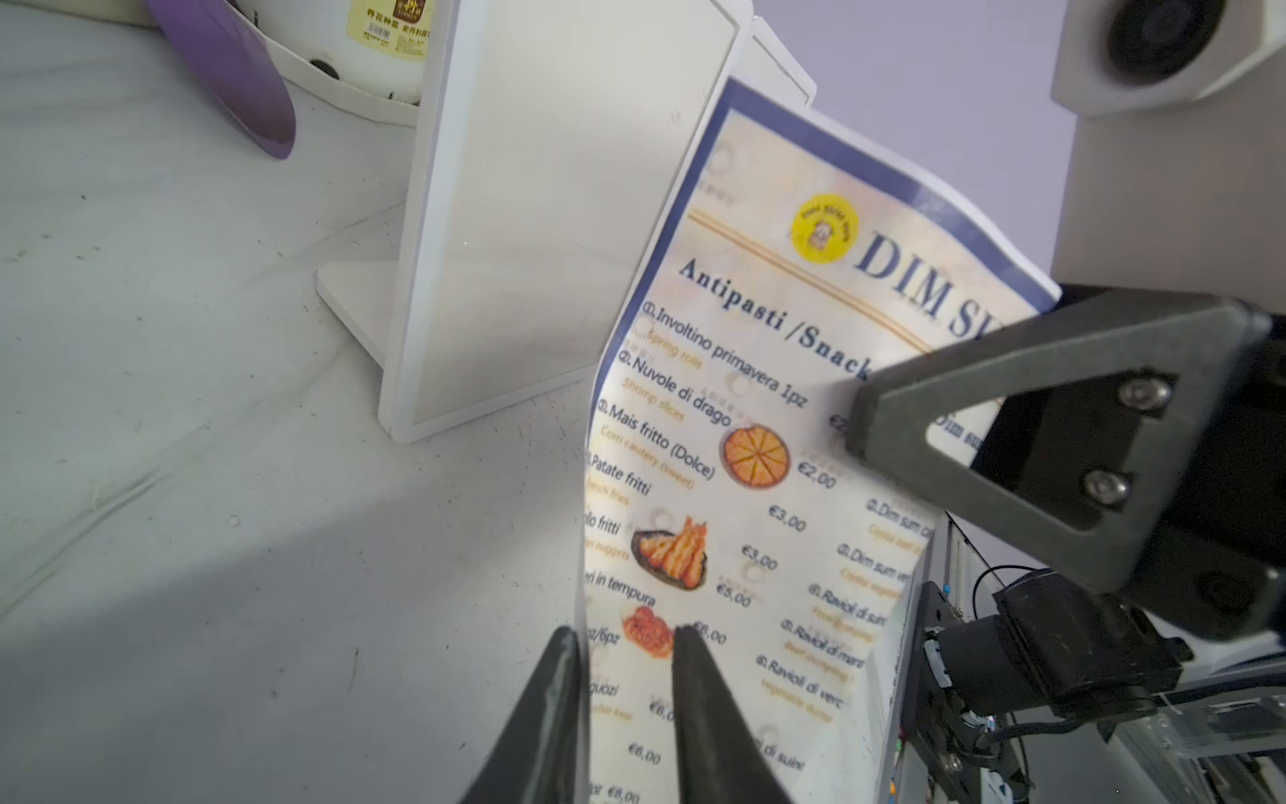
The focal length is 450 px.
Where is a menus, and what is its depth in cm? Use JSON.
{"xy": [824, 263], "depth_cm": 9.0}
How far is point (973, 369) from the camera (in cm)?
9.2
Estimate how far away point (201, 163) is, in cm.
23.7
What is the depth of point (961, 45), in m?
0.536
